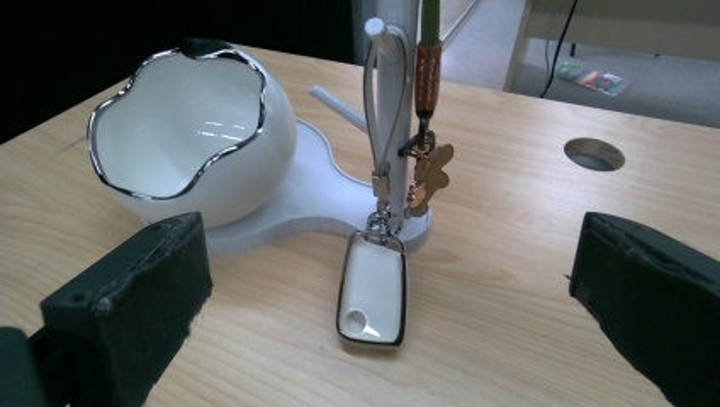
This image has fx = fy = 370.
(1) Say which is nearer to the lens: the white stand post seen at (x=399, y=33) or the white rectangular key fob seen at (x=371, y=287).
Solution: The white stand post.
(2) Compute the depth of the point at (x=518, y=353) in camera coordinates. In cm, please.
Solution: 20.9 centimetres.
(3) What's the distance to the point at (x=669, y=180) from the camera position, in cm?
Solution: 30.3 centimetres.
